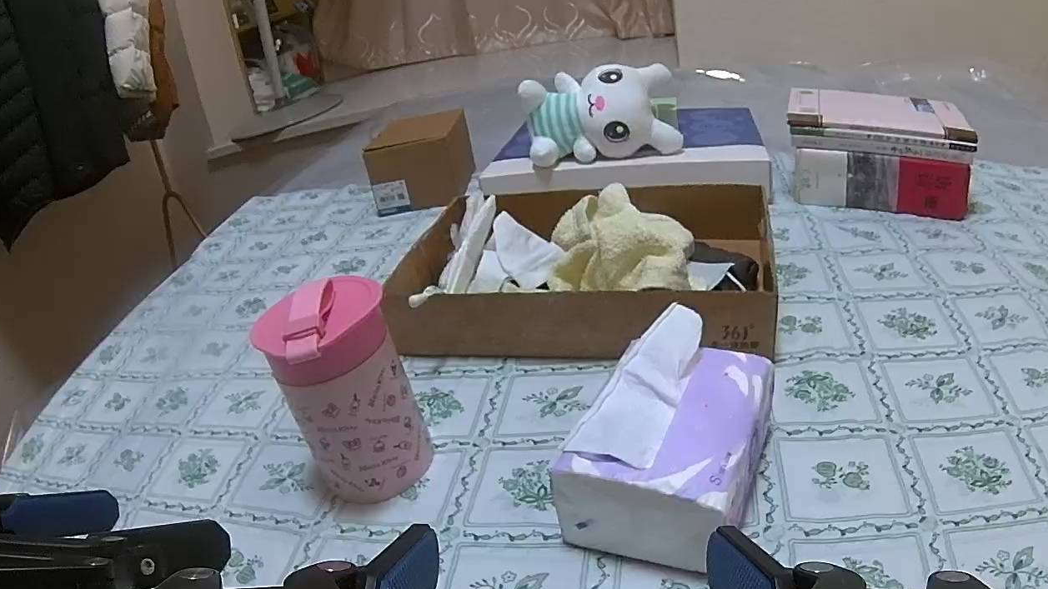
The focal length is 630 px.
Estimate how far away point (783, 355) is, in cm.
47.8
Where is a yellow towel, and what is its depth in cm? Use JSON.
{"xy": [618, 246], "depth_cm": 47.0}
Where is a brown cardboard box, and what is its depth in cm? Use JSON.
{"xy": [418, 163], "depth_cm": 79.0}
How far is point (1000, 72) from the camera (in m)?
1.193
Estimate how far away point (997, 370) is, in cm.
42.4
